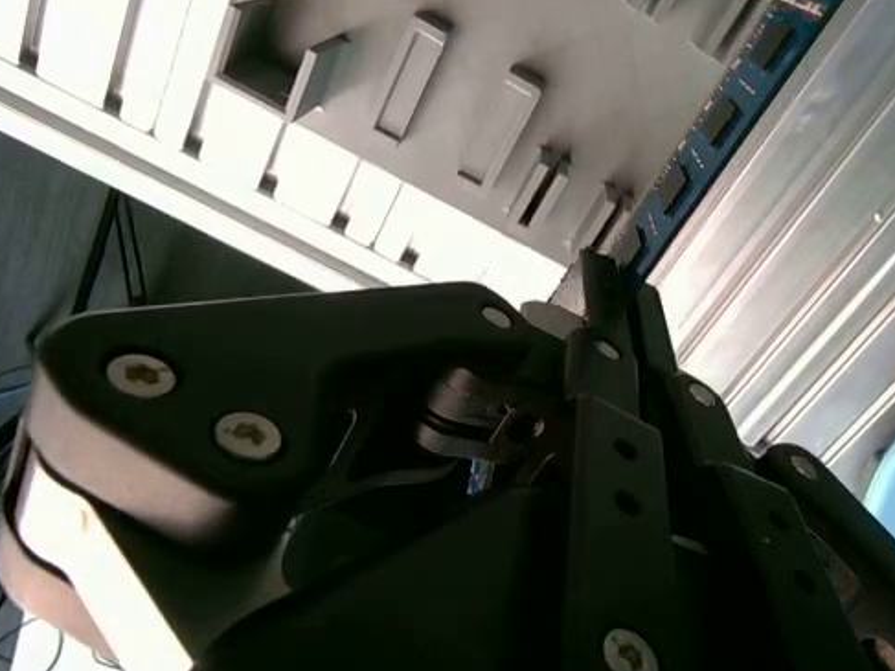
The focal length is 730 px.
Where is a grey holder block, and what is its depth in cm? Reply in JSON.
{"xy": [423, 43], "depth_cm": 31.6}
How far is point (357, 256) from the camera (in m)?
0.388
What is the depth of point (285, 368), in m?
0.086
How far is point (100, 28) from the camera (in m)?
0.332
